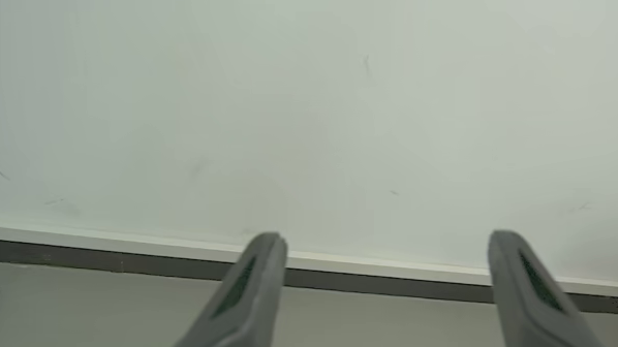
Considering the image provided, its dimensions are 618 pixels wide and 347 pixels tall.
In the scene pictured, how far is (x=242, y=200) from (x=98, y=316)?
255 mm

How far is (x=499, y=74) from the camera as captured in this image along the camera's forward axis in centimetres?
64.6

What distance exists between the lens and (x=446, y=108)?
0.671 m

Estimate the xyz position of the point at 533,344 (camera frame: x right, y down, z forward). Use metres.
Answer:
(0.035, 0.027, 0.074)

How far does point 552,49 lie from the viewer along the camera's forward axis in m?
0.627

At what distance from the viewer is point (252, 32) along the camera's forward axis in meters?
0.631

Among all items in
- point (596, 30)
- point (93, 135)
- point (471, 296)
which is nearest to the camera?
point (596, 30)

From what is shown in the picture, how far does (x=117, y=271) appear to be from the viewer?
81.1 cm

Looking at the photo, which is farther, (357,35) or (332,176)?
(332,176)

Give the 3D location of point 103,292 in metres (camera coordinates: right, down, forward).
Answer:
(-0.300, 0.177, 0.774)

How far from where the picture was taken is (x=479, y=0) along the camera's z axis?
0.601 meters

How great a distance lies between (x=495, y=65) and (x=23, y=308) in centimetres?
72.0

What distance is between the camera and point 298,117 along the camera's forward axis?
684mm

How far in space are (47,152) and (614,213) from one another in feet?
2.755

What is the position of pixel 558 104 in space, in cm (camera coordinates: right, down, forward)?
(34.3, -9.6, 66.3)

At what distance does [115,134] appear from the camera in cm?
70.3

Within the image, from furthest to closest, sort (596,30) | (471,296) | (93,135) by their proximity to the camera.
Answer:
(471,296) → (93,135) → (596,30)

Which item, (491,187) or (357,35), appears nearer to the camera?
(357,35)

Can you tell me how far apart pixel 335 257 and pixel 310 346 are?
0.471 feet

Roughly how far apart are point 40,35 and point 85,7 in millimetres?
67

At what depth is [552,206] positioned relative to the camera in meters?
0.747

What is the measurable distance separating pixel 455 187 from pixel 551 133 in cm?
15.6
